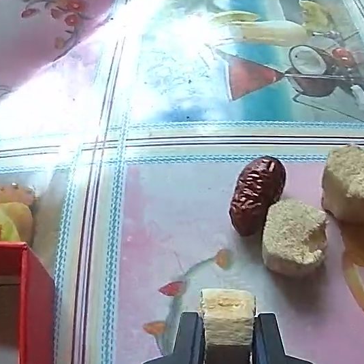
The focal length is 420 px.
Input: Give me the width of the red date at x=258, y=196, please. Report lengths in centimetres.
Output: 1.6 cm
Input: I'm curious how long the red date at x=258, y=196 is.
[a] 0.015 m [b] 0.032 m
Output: b
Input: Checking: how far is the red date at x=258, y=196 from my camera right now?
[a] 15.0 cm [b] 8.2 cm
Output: a
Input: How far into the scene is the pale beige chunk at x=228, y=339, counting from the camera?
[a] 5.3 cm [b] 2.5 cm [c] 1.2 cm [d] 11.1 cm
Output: d
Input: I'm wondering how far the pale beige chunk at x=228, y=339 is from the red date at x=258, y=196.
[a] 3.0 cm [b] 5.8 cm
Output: b
